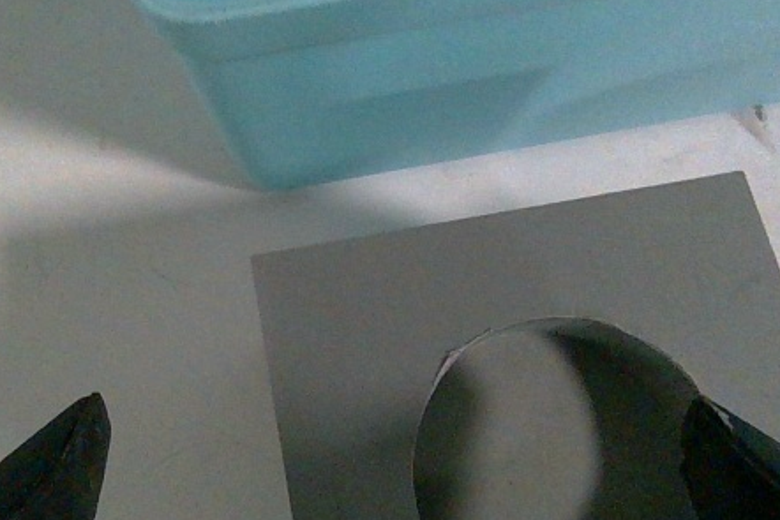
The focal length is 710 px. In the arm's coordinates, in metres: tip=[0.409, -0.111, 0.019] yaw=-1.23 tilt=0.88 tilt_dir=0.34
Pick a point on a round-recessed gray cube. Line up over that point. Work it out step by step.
Round-recessed gray cube: pixel (355, 351)
Going straight down, the gripper lands at: (373, 411)
Offset right in the image: about -0.002 m
Offset up in the image: about 0.009 m
Image right, in the arm's axes = (cos(yaw), sin(yaw)) = (cos(-1.23), sin(-1.23)) = (0.334, -0.942)
Image up, in the arm's axes = (-sin(yaw), cos(yaw)) = (0.942, 0.334)
Move = offset right * image right + offset up * image up = -0.002 * (0.334, -0.942) + 0.009 * (0.942, 0.334) = (0.008, 0.005) m
New position = tip + move = (0.409, -0.111) + (0.008, 0.005) = (0.417, -0.106) m
Length of the move = sqrt(0.008^2 + 0.005^2) = 0.009 m
Lined up before the move (within 0.02 m)? 0.009 < 0.02, so yes
